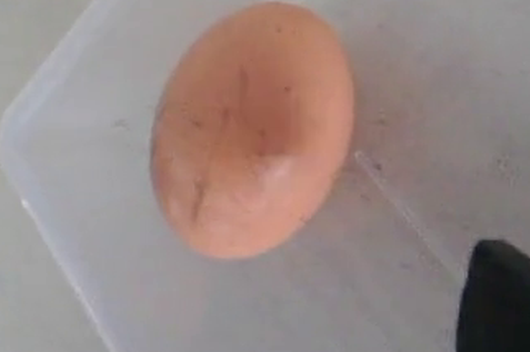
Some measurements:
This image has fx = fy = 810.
How far past the fingertips, in the pointing direction, is the brown egg (cm)? No need to be exact.
4 centimetres
